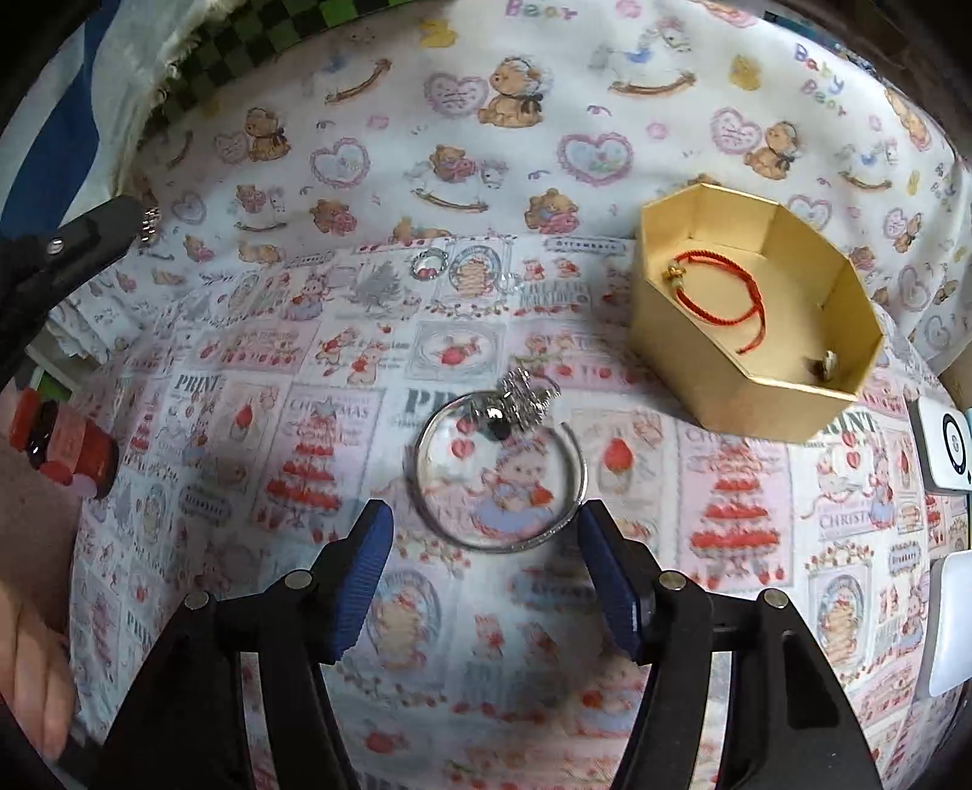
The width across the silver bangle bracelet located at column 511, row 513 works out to 6.6 centimeters.
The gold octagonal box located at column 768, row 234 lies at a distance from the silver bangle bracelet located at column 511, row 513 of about 20.4 centimeters.
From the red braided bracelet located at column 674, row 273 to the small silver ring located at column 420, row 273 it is 13.4 centimeters.
